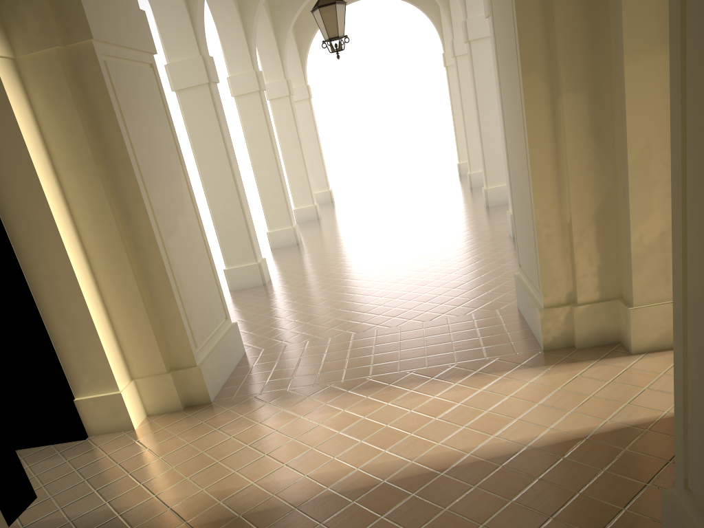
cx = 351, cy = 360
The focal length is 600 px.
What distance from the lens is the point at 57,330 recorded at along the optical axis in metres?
5.94

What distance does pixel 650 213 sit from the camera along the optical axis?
16.6 ft

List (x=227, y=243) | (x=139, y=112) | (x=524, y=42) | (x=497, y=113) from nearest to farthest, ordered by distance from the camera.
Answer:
(x=524, y=42)
(x=139, y=112)
(x=227, y=243)
(x=497, y=113)

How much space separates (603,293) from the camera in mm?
5663

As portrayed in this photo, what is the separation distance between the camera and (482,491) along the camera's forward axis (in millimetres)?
4058

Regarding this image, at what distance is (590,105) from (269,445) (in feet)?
13.1

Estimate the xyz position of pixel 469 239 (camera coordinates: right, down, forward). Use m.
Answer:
(2.23, -2.28, 11.37)

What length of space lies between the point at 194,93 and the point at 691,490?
10.0m

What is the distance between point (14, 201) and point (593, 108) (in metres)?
5.17

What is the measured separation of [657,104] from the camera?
4759 millimetres

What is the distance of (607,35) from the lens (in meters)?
4.87

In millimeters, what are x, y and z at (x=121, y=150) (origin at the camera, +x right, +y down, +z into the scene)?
(-2154, -1960, 5623)

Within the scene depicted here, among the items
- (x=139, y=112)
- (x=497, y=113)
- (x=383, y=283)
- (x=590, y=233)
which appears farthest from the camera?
(x=497, y=113)

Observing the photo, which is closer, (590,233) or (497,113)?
(590,233)

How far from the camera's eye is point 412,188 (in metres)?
20.7

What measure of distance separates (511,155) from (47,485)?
560 centimetres

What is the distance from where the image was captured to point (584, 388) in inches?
200

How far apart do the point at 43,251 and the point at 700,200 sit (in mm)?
5410

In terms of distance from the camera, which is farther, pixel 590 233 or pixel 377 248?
pixel 377 248

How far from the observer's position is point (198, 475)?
507 centimetres

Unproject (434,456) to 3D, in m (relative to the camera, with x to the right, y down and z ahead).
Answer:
(0.63, 0.73, 4.59)

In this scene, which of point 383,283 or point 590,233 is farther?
point 383,283

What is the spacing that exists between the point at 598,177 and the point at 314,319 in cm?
441
